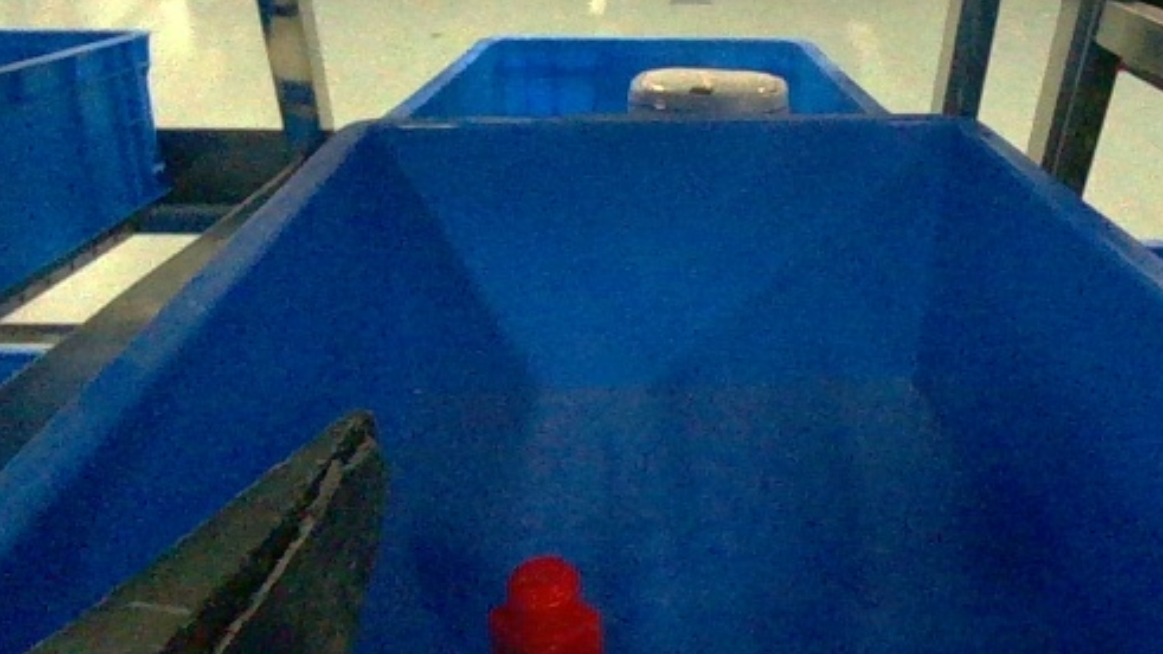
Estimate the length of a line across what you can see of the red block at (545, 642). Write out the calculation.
Physical size ~ 3.9 cm
Endpoints: (494, 648), (600, 636)
Size in pixels = sqrt((600 - 494)**2 + (648 - 636)**2) = 107 px
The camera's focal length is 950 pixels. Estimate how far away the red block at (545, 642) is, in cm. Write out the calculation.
Depth = focal length * physical size / size in pixels = 950 * 3.9 / 107 = 34.6 cm
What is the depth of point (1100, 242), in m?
0.380
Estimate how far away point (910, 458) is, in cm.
52.4
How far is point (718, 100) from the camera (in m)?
0.776
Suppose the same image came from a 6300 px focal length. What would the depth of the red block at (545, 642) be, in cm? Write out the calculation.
Depth = focal length * physical size / size in pixels = 6300 * 3.9 / 107 = 229.6 cm
